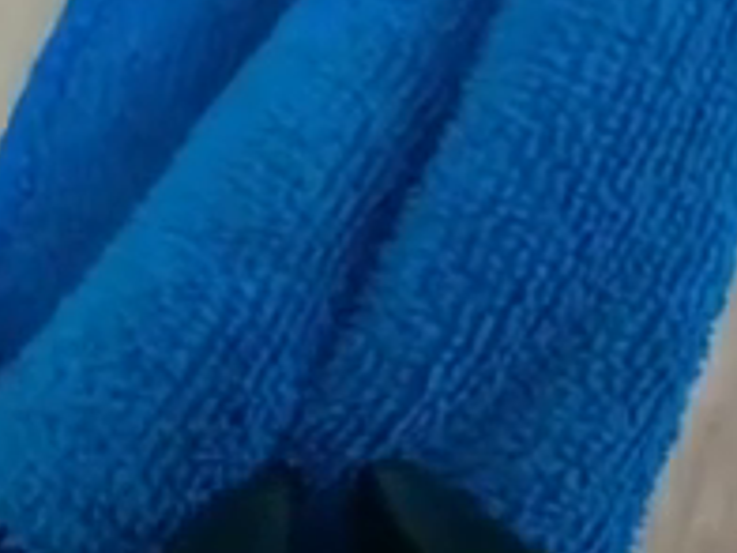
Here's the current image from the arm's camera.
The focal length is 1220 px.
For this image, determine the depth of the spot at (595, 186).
0.109 meters

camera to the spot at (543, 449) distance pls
0.105 meters

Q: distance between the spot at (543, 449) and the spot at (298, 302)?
0.024 meters

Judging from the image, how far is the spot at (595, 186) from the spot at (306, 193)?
0.025 meters

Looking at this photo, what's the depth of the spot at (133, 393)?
0.096 meters

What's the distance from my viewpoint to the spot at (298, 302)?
0.101 meters

